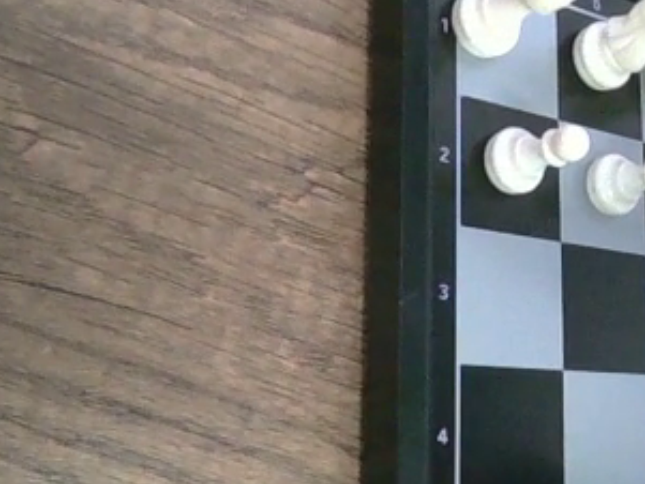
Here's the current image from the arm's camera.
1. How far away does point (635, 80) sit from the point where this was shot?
I'd estimate 0.232 m.
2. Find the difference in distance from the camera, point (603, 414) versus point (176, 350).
Roughly 0.035 m farther from the camera.
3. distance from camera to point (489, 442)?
Roughly 0.189 m.
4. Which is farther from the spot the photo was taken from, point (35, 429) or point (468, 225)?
Point (468, 225) is deeper.
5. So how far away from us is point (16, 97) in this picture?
It's roughly 0.164 m from the lens.
